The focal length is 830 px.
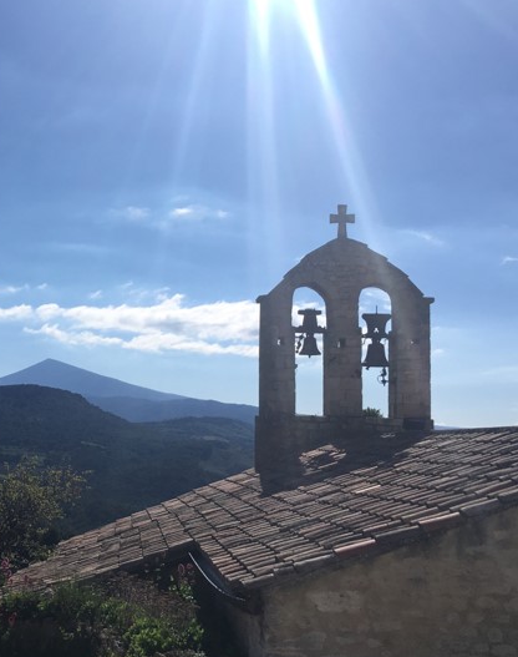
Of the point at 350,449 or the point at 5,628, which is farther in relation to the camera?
the point at 350,449

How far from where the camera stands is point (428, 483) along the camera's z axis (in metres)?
7.89

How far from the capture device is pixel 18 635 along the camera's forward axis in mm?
8747

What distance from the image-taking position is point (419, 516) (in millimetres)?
6831

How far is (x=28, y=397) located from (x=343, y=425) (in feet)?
122

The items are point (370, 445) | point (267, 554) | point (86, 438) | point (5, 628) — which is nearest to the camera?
point (267, 554)

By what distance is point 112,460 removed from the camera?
38065 millimetres

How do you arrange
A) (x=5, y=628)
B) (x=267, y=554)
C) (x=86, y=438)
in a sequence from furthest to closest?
1. (x=86, y=438)
2. (x=5, y=628)
3. (x=267, y=554)

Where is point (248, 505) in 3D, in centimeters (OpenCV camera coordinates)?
(-13, 219, 1024)

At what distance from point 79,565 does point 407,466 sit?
4555 millimetres

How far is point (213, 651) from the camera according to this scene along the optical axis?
795cm

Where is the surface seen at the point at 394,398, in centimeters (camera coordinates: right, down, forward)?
(193, 100, 1181)

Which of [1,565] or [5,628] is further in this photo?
[1,565]

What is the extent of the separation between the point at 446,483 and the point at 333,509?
121cm

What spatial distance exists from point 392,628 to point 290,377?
19.7 feet

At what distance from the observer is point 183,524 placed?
1097 cm

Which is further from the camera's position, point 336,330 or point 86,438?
point 86,438

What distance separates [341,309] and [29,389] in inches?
1532

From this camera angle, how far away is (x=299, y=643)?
21.7 ft

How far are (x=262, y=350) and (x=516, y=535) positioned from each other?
629cm

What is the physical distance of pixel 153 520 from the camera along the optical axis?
12429 millimetres

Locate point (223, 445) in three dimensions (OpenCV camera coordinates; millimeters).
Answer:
(-2143, 7079, 50006)

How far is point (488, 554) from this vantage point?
264 inches
